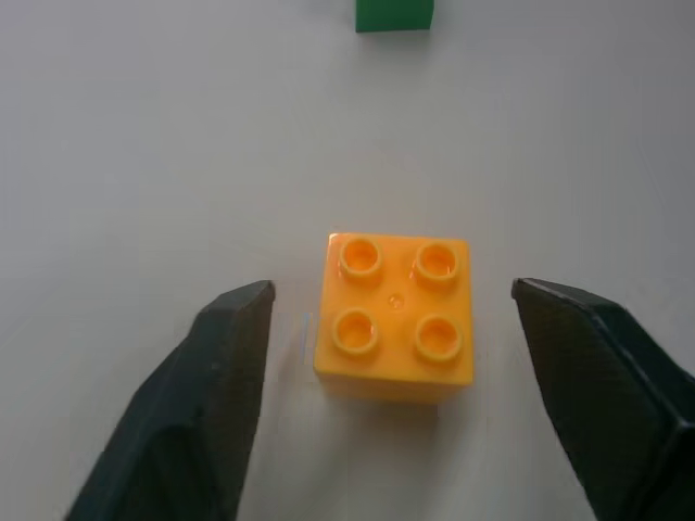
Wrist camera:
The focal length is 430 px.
Operator: I'd like the distance from the camera to point (580, 357). (Unit: millimeters) Roughly is fine.
Robot: ~74 millimetres.
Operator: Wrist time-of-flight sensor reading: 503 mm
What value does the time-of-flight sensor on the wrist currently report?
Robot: The wrist time-of-flight sensor reports 503 mm.
Operator: For this image, is the yellow-orange brick @ (394, 316) less than 200 millimetres away from the camera? Return a boolean.
Robot: True
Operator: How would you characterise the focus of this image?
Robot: Slightly soft
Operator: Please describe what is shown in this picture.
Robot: An orange toy brick with four studs rests on a pale surface between two dark gripper fingers, with part of a green object visible at the top edge.
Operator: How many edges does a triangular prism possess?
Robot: Nine edges
Operator: How far away from the viewer does point (480, 426) sit in millimeters? Roughly is fine.
Robot: ~102 millimetres.
Operator: i need the depth for point (450, 457)
(Unit: millimeters) Roughly is fine.
Robot: ~100 millimetres.
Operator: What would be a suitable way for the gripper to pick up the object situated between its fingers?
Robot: Close gently on its opposite sides
